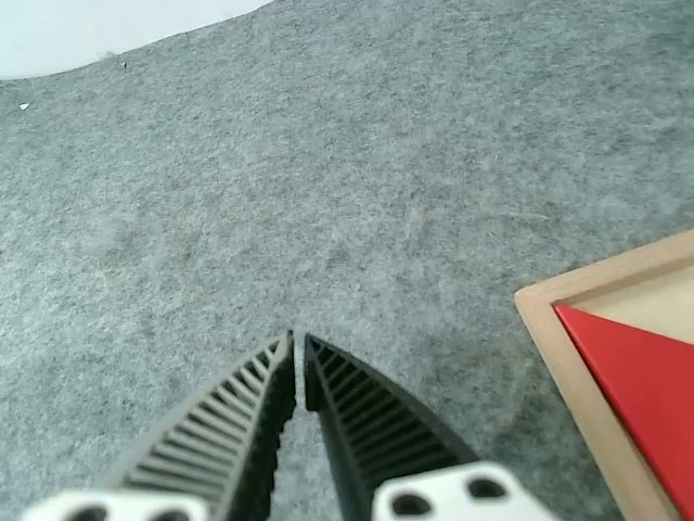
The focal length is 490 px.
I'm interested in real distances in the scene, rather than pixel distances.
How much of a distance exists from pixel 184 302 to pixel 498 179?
16.5cm

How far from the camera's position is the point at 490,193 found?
227mm

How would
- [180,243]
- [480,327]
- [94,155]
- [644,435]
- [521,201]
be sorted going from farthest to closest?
[94,155] → [180,243] → [521,201] → [480,327] → [644,435]

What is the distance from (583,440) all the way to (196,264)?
0.194 meters

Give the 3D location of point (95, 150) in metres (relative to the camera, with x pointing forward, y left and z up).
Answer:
(0.352, 0.179, 0.080)

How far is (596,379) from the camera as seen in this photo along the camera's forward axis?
0.165 metres

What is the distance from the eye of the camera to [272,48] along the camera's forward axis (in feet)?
1.170

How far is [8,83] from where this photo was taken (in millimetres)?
461

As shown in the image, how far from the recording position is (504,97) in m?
0.260

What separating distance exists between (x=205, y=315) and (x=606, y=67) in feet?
0.781

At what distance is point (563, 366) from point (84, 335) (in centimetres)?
22.7

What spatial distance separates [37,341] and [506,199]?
0.251 m

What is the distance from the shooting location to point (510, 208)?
220mm

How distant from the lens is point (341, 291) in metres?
0.222

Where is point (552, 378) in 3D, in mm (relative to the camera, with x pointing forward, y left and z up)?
(174, -73, -41)

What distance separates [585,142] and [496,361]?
11.7cm

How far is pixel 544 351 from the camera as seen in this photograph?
172 millimetres

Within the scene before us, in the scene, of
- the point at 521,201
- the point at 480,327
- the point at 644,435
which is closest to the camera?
the point at 644,435

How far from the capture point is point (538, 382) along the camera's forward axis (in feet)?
0.574

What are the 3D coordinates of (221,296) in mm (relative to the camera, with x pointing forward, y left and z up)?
(241, 61, -17)

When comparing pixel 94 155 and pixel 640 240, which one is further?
pixel 94 155

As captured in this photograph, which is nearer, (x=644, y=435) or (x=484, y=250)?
(x=644, y=435)

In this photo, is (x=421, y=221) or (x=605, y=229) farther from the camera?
(x=421, y=221)
